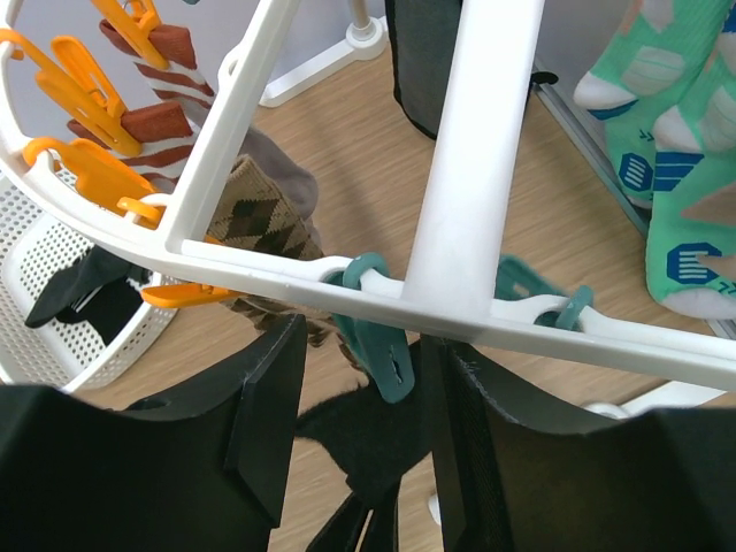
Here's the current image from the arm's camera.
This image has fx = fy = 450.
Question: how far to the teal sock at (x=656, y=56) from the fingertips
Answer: about 407mm

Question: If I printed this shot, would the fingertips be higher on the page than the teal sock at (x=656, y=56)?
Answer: no

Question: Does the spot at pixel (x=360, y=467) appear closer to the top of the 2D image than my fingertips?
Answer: no

